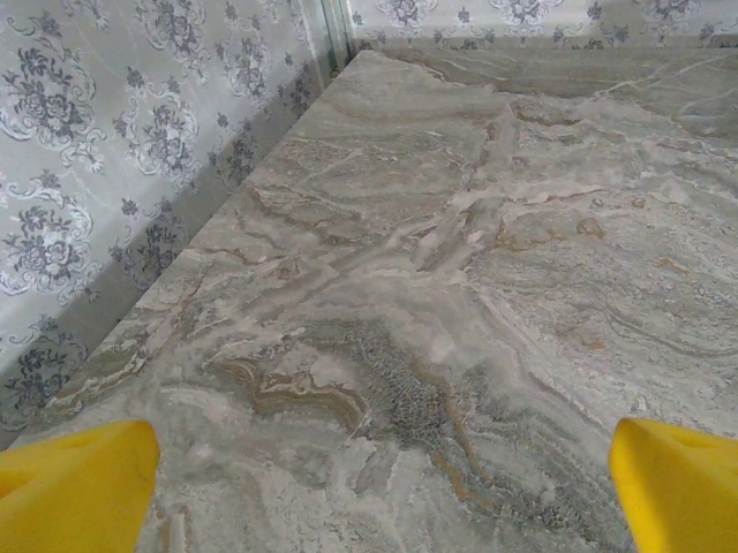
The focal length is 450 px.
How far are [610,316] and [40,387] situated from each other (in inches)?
13.07

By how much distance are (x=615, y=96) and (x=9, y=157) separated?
0.39 m

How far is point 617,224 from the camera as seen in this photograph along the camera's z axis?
0.792 feet

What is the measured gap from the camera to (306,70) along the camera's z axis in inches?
18.98

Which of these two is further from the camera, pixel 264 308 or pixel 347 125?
pixel 347 125

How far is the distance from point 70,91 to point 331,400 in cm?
24.1

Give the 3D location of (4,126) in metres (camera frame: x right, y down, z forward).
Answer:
(-0.198, -0.081, 0.239)

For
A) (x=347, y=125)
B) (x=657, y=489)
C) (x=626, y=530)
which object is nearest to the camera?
(x=657, y=489)

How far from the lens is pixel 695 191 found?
248 mm

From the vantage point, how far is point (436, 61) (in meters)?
0.41

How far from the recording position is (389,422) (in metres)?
0.19

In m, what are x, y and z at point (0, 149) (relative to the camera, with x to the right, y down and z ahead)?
(-0.201, -0.069, 0.240)

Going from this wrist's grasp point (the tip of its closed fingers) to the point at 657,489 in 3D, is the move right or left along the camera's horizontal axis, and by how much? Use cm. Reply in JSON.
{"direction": "right", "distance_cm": 4.9}

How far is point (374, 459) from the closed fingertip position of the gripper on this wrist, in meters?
0.10

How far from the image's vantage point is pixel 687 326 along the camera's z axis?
0.640 ft

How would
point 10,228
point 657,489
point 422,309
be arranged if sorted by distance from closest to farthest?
point 657,489 < point 422,309 < point 10,228

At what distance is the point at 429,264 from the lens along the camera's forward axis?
0.24 m

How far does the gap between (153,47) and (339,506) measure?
0.32 meters

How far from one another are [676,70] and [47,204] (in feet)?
1.44

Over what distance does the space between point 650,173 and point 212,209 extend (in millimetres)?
331

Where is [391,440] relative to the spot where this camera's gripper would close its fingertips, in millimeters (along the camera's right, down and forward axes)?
(6, 32, 91)

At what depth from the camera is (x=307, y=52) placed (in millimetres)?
477

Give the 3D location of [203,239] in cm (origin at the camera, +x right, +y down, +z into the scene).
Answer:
(-11.2, -2.5, 29.5)

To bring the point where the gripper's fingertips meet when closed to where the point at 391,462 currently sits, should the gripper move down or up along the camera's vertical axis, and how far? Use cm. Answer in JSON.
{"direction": "down", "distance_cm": 3.8}

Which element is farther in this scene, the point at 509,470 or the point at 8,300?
the point at 8,300

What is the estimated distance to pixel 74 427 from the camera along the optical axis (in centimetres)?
21.4
